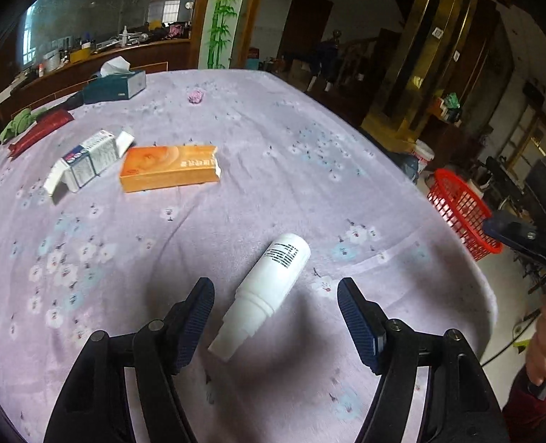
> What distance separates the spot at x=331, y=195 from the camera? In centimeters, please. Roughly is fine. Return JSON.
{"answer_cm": 24}
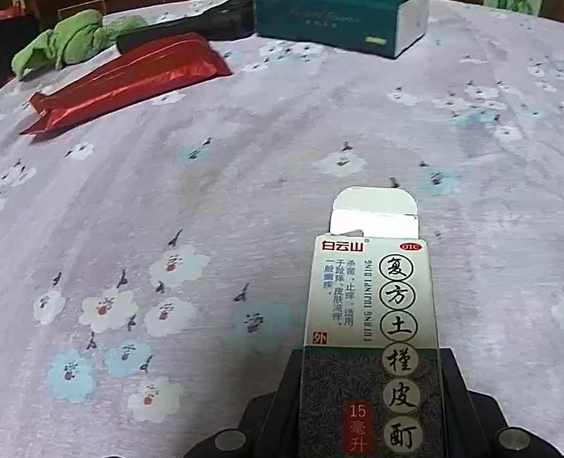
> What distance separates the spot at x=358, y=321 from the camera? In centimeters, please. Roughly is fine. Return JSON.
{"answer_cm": 10}
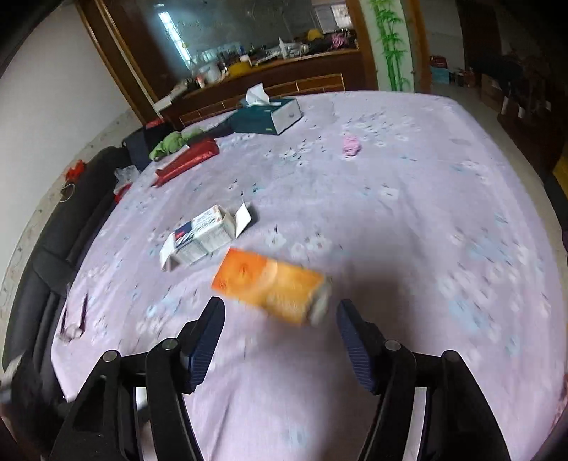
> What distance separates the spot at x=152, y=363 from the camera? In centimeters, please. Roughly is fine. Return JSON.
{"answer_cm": 6}
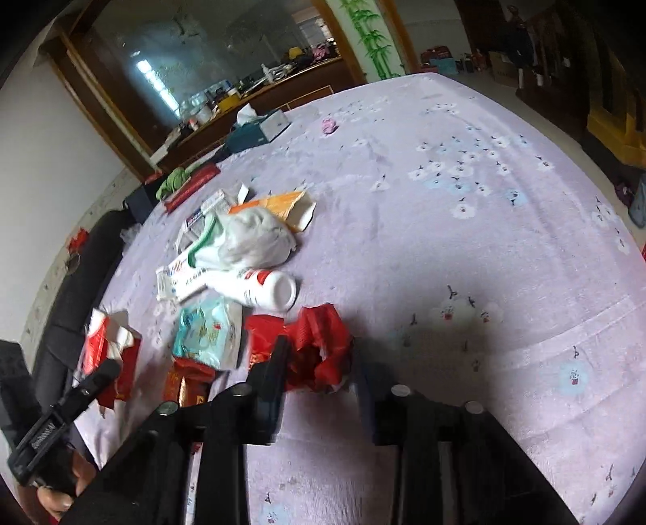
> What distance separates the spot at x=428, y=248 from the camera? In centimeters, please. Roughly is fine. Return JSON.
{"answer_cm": 16}
